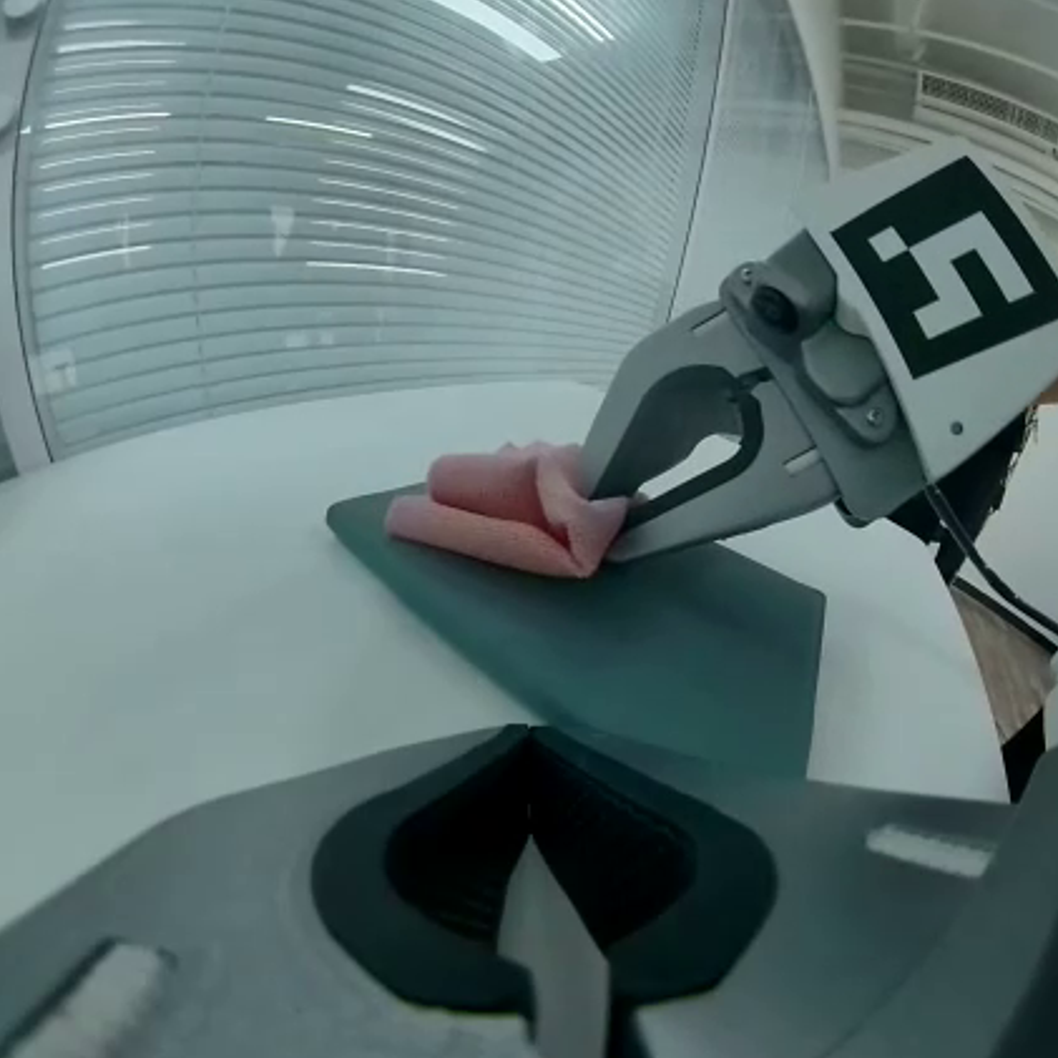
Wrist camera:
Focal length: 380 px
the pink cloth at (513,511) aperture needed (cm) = 4.6
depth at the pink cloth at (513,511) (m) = 0.148
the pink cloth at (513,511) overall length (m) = 0.082
